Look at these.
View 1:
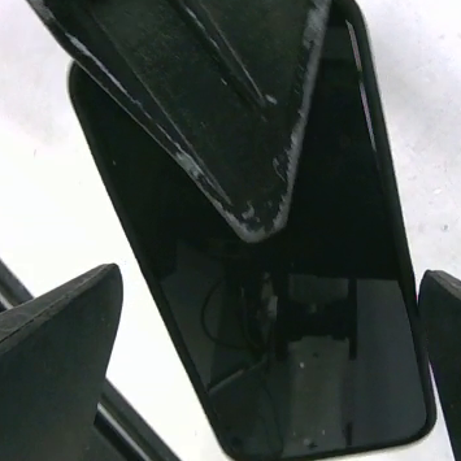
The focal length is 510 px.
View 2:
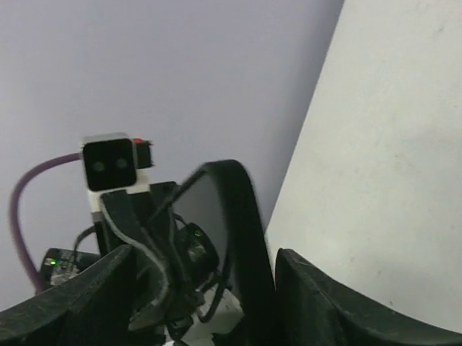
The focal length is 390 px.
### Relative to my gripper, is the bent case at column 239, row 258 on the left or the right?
right

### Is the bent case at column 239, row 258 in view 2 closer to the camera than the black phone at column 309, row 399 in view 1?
yes

